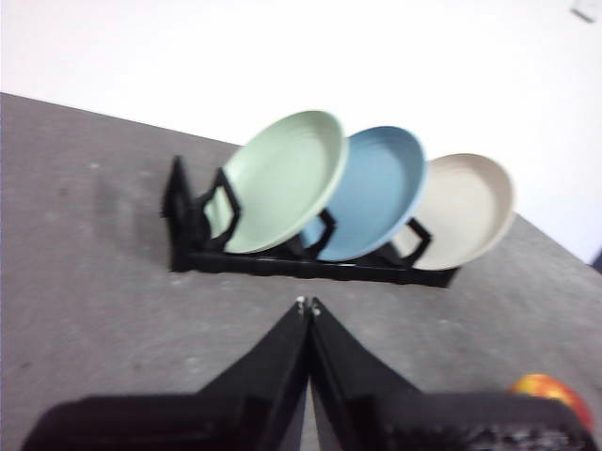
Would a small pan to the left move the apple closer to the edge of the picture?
Yes.

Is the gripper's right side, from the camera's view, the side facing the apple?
Yes.

